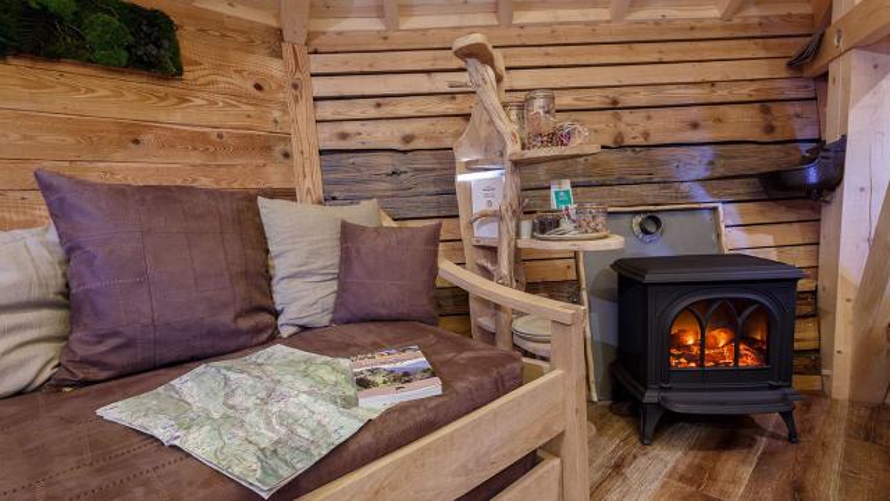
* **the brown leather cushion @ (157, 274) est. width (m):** 0.52
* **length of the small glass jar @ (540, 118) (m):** 0.18
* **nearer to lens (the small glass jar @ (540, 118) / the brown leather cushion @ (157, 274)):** brown leather cushion
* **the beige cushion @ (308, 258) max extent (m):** 0.41
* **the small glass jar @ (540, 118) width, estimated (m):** 0.09
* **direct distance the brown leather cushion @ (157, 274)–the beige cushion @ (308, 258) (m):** 0.43
